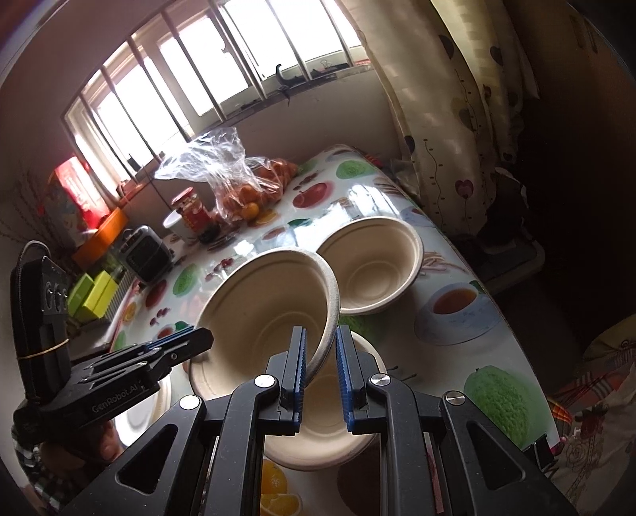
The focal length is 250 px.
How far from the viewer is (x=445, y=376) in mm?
180

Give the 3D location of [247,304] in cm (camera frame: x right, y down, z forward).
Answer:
(-5.9, 2.9, 20.1)

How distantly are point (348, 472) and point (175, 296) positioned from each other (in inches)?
17.99

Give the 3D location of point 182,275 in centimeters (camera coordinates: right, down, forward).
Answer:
(-30.6, 1.3, 49.7)

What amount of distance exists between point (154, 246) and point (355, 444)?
23.91 inches

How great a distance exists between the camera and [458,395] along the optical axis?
0.064m

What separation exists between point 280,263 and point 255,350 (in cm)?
7.6

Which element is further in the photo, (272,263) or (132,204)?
(132,204)

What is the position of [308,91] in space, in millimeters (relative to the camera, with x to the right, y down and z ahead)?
(-25, -508, 564)

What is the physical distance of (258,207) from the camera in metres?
0.524

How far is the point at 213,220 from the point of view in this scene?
1.801 ft

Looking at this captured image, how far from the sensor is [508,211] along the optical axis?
0.481 m

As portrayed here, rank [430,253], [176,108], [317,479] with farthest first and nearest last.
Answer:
1. [176,108]
2. [430,253]
3. [317,479]

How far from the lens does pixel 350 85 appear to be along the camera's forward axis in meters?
0.556

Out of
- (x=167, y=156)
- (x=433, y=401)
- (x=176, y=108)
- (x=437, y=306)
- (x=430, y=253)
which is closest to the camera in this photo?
(x=433, y=401)

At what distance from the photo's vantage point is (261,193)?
1.662 ft

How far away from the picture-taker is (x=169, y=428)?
0.052 metres

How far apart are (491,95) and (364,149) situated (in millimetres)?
471

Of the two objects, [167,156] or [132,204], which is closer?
[167,156]

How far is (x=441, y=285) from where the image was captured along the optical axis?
0.240 metres

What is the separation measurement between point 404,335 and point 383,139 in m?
0.663

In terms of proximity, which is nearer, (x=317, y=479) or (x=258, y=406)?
(x=258, y=406)
